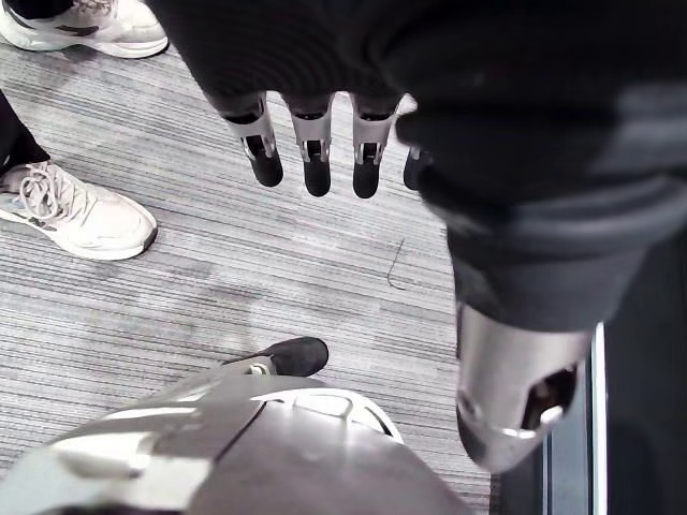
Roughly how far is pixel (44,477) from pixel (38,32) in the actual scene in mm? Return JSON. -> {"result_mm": 802}
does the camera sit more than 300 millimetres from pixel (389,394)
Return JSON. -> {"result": true}
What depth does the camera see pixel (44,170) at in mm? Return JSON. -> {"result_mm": 427}
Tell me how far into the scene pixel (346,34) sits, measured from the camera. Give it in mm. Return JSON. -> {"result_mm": 64}
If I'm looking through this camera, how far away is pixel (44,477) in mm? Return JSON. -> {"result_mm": 117}
